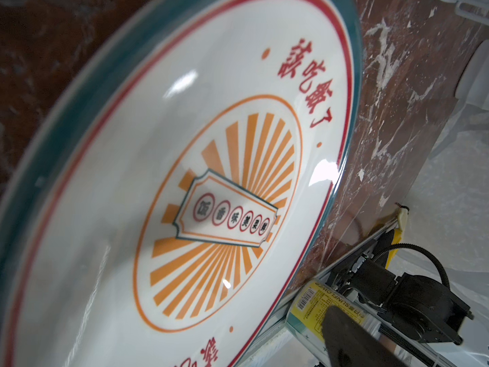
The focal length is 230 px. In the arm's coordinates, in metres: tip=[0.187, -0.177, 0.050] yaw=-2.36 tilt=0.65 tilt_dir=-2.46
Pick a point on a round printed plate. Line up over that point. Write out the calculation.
Round printed plate: pixel (156, 225)
Where the gripper would land: (170, 269)
Offset right in the image ≈ -0.004 m
Offset up in the image ≈ 0.028 m
Image right, in the arm's axes = (cos(yaw), sin(yaw)) = (cos(-2.36), sin(-2.36)) = (-0.710, -0.704)
Image up, in the arm's axes = (-sin(yaw), cos(yaw)) = (0.704, -0.710)
Move = offset right × image right + offset up × image up = -0.004 × (-0.710, -0.704) + 0.028 × (0.704, -0.710) = (0.023, -0.017) m
Goal = tip + move = (0.187, -0.177) + (0.023, -0.017) = (0.210, -0.194) m
Length of the move = √(0.023² + (-0.017)²) = 0.029 m
Lined up before moving (within 0.02 m)? 0.029 ≥ 0.02, so no
